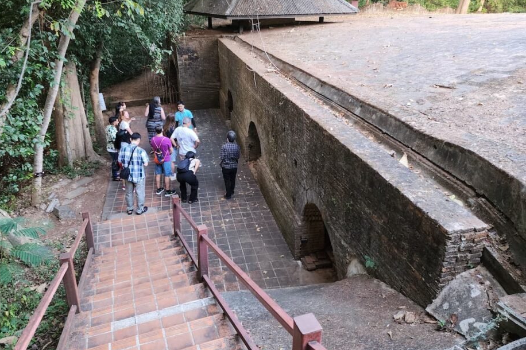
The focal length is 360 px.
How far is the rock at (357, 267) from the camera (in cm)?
425.8
